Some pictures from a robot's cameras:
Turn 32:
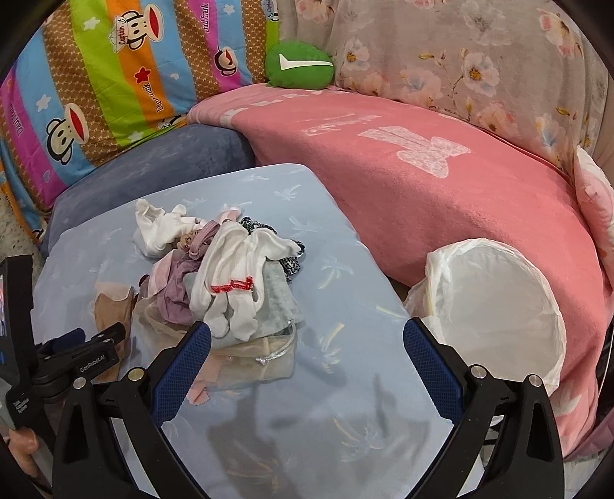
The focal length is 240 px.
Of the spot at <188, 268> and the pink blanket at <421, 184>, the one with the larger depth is the pink blanket at <421, 184>.
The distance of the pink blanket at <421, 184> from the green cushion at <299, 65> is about 39 inches.
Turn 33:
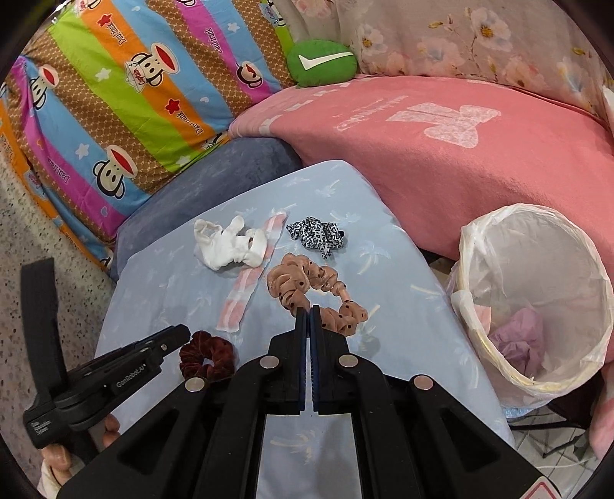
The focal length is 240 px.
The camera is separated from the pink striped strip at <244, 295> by 12 inches.
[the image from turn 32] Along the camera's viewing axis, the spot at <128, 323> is 8 inches out.
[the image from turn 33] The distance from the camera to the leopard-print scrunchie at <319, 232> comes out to 12 inches.
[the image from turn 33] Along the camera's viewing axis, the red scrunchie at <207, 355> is 10 inches out.
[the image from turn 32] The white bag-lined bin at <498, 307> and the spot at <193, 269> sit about 18 inches from each other.
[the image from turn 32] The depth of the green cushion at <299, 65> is 34 inches.
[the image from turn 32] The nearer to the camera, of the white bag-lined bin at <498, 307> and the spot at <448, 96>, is the white bag-lined bin at <498, 307>.
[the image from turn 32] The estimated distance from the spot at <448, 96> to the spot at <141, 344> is 45 inches.
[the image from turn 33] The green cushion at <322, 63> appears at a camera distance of 34 inches.
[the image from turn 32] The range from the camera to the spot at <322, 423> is 6 inches.
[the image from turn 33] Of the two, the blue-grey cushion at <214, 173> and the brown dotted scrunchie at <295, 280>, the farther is the blue-grey cushion.
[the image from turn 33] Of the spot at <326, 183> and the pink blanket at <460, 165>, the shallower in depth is the pink blanket at <460, 165>.
